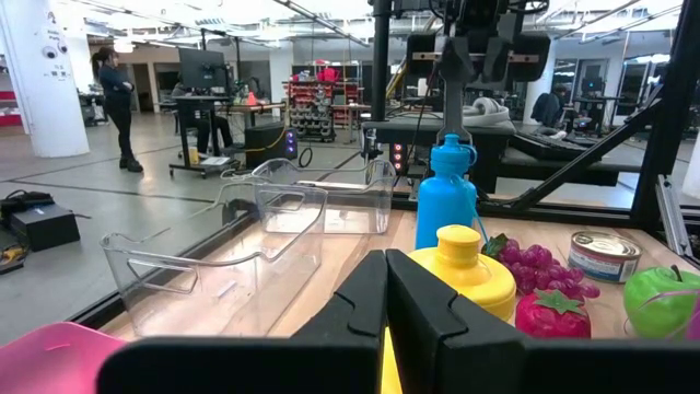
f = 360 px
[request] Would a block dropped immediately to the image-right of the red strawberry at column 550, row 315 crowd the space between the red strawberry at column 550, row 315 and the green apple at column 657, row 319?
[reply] Yes.
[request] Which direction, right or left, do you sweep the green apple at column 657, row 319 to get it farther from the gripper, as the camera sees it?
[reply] Right.
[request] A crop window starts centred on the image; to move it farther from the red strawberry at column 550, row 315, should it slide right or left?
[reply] Left.
